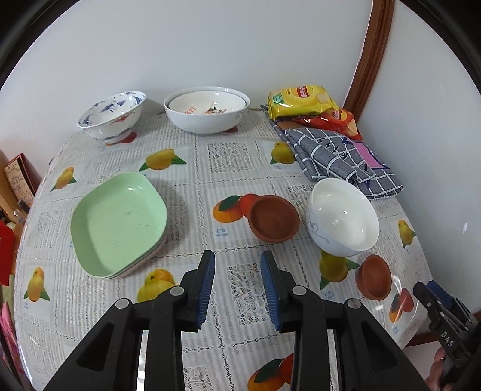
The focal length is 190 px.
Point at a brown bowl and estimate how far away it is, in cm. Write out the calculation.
Pixel: (274, 220)
Endpoints: (250, 214), (299, 224)
Span in the image = sqrt((299 - 250)^2 + (224 - 214)^2) = 50 px
Real span ≈ 6.7 cm
Depth = focal length * real span / span in the image = 190 * 6.7 / 50 = 25.5 cm
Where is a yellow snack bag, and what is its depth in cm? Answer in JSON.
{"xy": [304, 99], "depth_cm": 38.8}
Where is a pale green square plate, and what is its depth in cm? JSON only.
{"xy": [117, 223], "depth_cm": 22.4}
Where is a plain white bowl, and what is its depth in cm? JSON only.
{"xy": [341, 219], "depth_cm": 27.4}
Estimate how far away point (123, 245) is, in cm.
20.9
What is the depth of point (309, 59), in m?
0.39
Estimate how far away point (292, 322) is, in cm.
6.4
